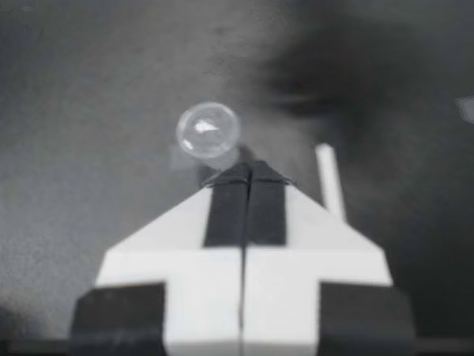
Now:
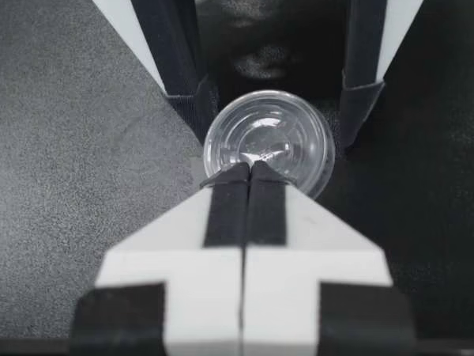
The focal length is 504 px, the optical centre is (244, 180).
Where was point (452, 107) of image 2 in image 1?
[313, 117]
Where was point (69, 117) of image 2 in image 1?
[104, 121]
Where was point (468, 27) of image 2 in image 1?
[324, 79]
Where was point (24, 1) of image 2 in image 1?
[79, 58]
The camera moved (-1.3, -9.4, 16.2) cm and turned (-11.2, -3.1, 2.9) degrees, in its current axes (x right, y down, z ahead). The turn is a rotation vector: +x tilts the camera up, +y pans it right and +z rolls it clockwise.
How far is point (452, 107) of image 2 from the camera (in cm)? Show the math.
In image 1: (313, 117)
Lens distortion: small
Corrected for the turn = (313, 117) rotated by (11.2, 3.1, -2.9) degrees = (339, 8)
Disparity in x = 339 − 452 = -113 px
Pixels from centre = 339 − 244 = 95 px
Depth = (focal length × move right − pixels from centre × move ahead) ÷ disparity = (504 × (-1.3) − 95 × 16.2) ÷ (-113) = (-655.2 − 1539) ÷ (-113) = -2194.2 ÷ (-113) = 19.4 cm
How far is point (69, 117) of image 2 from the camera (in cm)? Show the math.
In image 1: (104, 121)
Lens distortion: small
Corrected for the turn = (104, 121) rotated by (11.2, 3.1, -2.9) degrees = (122, 26)
Disparity in y = 26 − 117 = -91 px
Pixels from centre = 26 − 180 = -154 px
Depth = (focal length × move down − pixels from centre × move ahead) ÷ disparity = (504 × (-9.4) − (-154) × 16.2) ÷ (-91) = (-4737.6 − (-2494.8)) ÷ (-91) = -2242.8 ÷ (-91) = 24.6 cm
